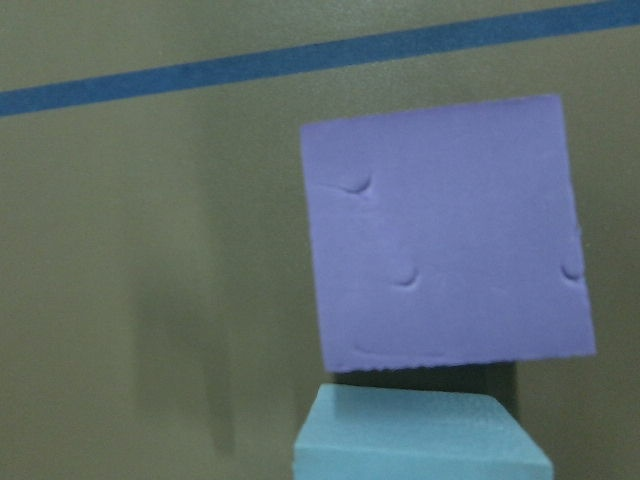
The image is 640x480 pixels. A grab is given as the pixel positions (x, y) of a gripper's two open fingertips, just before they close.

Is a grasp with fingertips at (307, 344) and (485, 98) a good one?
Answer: Yes

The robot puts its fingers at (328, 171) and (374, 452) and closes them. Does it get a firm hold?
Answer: No

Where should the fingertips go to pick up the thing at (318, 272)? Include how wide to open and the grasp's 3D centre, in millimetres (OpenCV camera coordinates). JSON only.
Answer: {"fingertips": [[280, 261], [585, 228]], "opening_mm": 88, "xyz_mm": [32, 2, 136]}

